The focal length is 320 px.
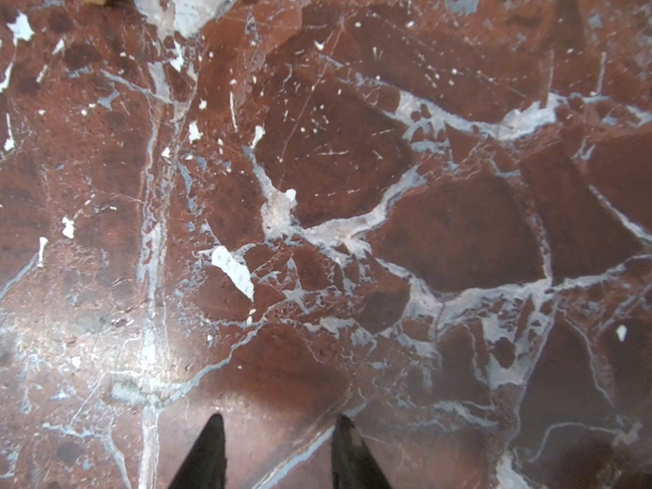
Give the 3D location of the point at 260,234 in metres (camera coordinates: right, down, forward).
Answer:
(-0.031, -0.004, 0.145)

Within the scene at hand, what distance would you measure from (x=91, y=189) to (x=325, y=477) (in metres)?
0.166

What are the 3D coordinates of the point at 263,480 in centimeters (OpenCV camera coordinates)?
(-3.0, 10.4, 14.7)

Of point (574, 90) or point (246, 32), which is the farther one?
point (574, 90)

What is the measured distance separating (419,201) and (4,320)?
195 mm

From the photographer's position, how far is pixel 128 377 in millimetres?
131

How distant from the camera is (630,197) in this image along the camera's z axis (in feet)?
0.635

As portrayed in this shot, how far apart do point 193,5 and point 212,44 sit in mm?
18

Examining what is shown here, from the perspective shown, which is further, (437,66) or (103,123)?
(437,66)

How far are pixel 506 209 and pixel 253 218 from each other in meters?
0.127

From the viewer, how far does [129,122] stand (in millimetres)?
130

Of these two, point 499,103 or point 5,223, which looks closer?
point 5,223

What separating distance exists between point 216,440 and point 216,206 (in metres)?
0.091

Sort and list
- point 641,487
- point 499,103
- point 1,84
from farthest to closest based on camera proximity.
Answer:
point 641,487 > point 499,103 > point 1,84

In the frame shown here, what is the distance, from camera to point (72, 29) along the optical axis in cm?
12.3

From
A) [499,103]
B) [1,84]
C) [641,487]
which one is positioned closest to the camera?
[1,84]

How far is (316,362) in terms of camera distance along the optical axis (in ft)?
0.501

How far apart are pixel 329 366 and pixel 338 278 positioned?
3.9 cm

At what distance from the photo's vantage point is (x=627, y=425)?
195 mm

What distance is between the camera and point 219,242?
14.1 centimetres

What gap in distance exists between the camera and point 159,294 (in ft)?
0.440

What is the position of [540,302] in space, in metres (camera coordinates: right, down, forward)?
(0.107, 0.028, 0.182)

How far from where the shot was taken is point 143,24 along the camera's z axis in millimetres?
131
